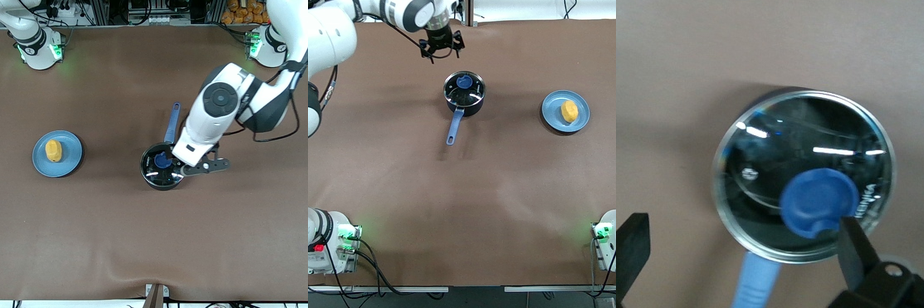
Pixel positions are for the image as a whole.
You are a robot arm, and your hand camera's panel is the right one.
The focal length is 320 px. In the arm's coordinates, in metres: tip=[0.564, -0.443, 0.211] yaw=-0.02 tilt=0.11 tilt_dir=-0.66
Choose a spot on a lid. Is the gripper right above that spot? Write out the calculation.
Lid: at (779, 150)
Going straight down, the gripper lands at: (740, 155)
Offset right in the picture ≈ 0.039 m
Offset up in the picture ≈ 0.000 m
Picture right, in the arm's axes = (cos(yaw), sin(yaw)) = (cos(-0.02), sin(-0.02)) = (1.000, -0.020)
Picture up, in the arm's axes = (-sin(yaw), cos(yaw)) = (0.020, 1.000)
Move = offset right × picture right + offset up × picture up = 0.039 × (1.000, -0.020) + 0.000 × (0.020, 1.000) = (0.039, -0.001) m
New position = tip + move = (0.564, -0.443) + (0.039, -0.001) = (0.603, -0.444) m
Distance to move = √(0.039² + (-0.001)²) = 0.039 m
Lined up (within 0.02 m)? 0.039 ≥ 0.02, so no
